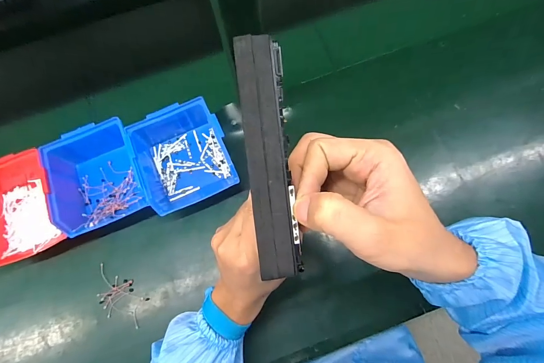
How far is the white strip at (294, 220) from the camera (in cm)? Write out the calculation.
Opposite edges: (291, 185), (297, 245)
Real size: about 3.9 cm
Size in pixels = sqrt((297 - 291)^2 + (245 - 185)^2) = 60 px
Focal length: about 290 px
Distance = focal length * real size / size in pixels = 290 * 3.9 / 60 = 18.9 cm
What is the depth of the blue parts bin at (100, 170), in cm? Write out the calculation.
Opposite edges: (75, 129), (104, 226)
Real size: about 14.7 cm
Size in pixels = sqrt((104 - 75)^2 + (226 - 129)^2) = 101 px
Distance = focal length * real size / size in pixels = 290 * 14.7 / 101 = 42.2 cm
